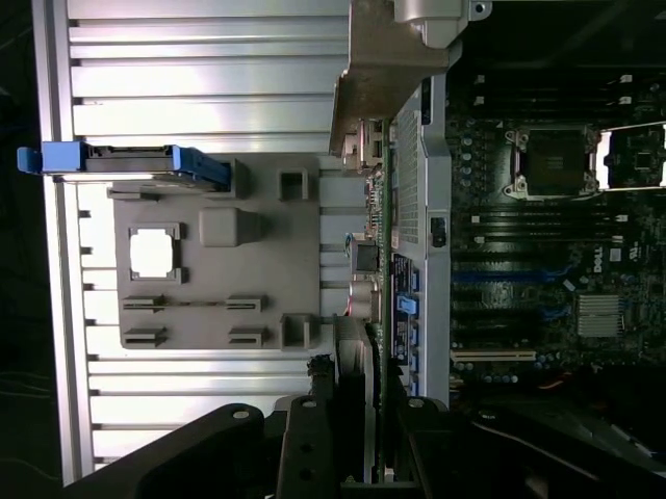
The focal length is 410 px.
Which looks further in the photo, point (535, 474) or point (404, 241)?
point (404, 241)

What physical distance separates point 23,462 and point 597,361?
1.738 metres

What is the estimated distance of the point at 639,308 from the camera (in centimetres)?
42.4

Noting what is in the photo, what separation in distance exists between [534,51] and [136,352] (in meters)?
0.505

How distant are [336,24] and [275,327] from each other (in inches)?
12.77

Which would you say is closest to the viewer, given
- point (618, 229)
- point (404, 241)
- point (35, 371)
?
point (404, 241)

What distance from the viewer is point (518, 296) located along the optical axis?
423 mm

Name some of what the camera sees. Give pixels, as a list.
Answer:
- gpu (384, 208)

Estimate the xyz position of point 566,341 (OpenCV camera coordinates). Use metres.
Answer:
(0.246, 0.091, 0.426)

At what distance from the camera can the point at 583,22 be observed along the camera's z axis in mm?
310

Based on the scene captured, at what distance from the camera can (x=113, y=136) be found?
43.5 centimetres

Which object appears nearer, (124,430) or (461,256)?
(461,256)

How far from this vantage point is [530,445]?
0.088 metres

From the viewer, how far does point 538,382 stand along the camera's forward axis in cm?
41.5

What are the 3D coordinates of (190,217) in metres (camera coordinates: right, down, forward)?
(-0.149, -0.039, 0.432)

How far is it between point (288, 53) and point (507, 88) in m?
0.224

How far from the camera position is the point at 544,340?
0.426m

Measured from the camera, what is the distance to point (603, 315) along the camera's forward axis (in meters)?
0.421
